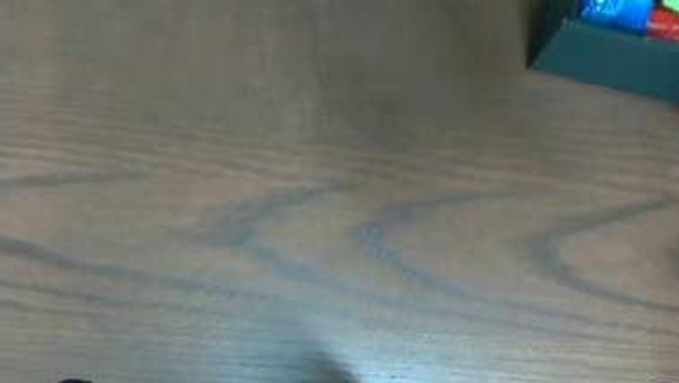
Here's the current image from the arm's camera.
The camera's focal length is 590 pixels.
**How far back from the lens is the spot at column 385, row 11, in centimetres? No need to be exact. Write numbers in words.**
forty-one centimetres

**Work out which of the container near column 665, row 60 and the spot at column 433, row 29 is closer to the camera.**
the container near column 665, row 60

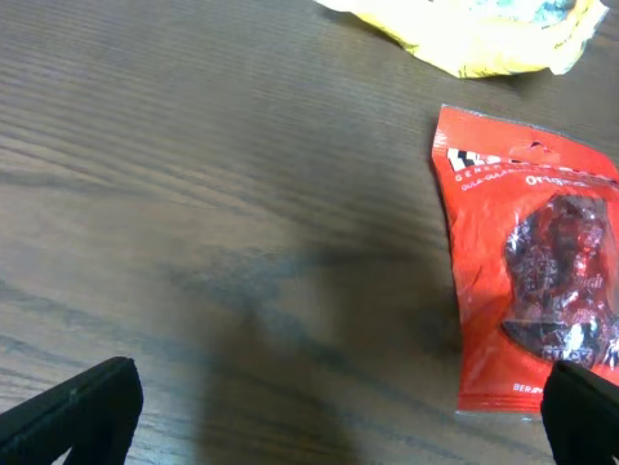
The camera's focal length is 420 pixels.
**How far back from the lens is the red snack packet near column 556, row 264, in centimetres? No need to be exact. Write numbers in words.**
seventeen centimetres

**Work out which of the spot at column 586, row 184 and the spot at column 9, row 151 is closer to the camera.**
the spot at column 586, row 184

